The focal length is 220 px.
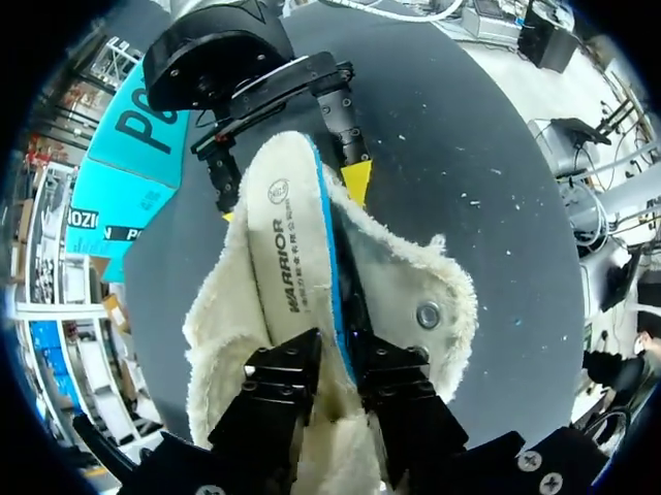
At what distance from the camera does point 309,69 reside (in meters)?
0.097

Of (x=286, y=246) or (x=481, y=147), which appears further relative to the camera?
(x=481, y=147)

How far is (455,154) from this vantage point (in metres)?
0.140

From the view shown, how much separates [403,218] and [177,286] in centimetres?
24.5

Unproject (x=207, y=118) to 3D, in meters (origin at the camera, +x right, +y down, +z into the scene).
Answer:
(-0.176, -0.184, 0.216)

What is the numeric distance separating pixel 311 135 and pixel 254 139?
63 mm

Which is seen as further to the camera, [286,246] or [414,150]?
[414,150]

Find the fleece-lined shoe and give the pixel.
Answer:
(423, 299)

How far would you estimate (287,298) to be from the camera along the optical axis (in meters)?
0.113

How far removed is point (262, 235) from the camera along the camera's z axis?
0.401 feet

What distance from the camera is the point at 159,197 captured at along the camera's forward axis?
0.212 metres

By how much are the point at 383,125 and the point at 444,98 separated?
0.071 metres

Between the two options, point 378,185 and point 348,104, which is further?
point 378,185

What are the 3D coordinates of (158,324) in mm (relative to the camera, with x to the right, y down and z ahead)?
(-240, 96, 210)

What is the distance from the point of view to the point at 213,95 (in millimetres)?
98

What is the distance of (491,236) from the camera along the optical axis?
13.0 centimetres

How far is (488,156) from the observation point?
0.438 ft

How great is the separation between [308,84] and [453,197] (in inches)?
4.95
